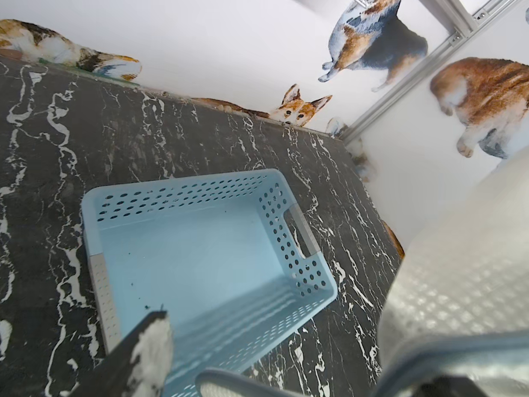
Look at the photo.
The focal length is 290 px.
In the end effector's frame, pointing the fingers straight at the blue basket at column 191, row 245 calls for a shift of 0.124 metres to the left and 0.196 metres down.
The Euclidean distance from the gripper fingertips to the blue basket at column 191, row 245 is 0.345 metres.
